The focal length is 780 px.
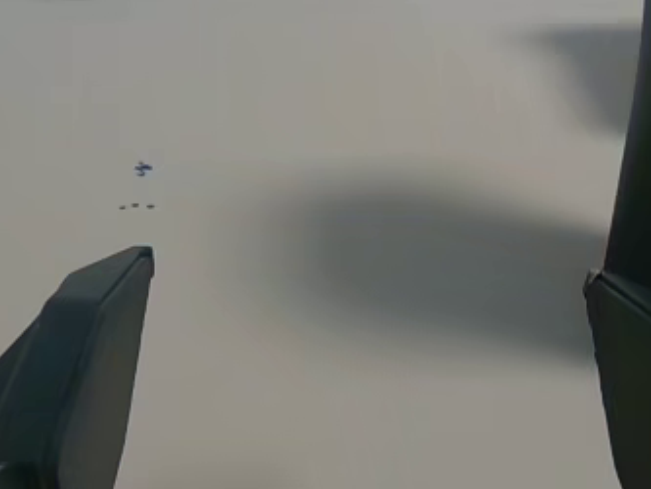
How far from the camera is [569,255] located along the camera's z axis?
0.265 m

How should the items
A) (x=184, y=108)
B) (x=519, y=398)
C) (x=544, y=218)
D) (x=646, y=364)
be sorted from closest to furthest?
(x=646, y=364) → (x=519, y=398) → (x=544, y=218) → (x=184, y=108)

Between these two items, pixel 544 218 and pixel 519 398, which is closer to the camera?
pixel 519 398

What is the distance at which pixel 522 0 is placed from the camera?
1.356 ft

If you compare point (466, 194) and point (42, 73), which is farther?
point (42, 73)

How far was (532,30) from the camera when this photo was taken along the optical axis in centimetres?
38.9

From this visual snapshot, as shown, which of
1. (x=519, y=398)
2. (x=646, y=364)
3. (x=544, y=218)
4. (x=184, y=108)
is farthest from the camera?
(x=184, y=108)

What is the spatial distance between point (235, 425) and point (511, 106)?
0.638ft

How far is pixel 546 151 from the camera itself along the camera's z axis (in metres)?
0.313

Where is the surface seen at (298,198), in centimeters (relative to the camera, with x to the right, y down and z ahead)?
(-1.1, -1.8, 30.5)

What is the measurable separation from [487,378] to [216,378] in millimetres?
83

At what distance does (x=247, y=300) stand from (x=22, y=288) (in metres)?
0.087

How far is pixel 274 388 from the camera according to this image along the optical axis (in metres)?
0.235

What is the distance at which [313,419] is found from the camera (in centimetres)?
22.5

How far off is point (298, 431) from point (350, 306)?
5.2 cm

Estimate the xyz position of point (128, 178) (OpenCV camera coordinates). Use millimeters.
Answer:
(-85, -28, 329)

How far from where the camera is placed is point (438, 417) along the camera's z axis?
221mm

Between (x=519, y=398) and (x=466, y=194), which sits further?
(x=466, y=194)

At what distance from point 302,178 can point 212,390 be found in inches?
4.30

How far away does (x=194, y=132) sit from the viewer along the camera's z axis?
1.154ft

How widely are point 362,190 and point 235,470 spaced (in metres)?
0.130

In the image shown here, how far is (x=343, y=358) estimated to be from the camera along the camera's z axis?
24.1 centimetres

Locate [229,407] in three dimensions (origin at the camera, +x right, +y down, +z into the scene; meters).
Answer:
(-0.029, 0.049, 0.231)
